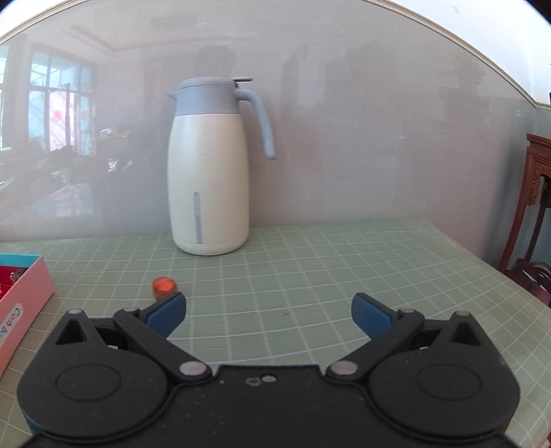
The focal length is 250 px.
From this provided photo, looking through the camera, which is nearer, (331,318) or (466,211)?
(331,318)

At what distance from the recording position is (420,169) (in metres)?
0.533

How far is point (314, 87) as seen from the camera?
0.427m

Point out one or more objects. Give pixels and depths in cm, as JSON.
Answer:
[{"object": "jug", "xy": [209, 179], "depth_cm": 33.6}]

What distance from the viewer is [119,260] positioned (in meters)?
0.352

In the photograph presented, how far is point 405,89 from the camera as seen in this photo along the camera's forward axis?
0.452 m

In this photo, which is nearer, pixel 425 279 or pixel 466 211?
pixel 425 279

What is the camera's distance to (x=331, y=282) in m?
0.326

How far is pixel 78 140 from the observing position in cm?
37.4

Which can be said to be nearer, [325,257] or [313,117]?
[325,257]

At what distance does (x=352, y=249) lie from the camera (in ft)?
1.345

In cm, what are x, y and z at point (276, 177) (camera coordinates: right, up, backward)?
(1.3, 10.7, -48.1)

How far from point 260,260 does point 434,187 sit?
1.649ft

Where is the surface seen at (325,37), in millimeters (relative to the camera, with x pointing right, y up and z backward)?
(109, 387, -386)

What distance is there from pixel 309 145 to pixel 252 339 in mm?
371

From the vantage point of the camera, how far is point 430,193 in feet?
1.847

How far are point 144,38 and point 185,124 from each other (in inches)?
9.61

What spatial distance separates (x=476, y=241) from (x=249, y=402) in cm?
96.1
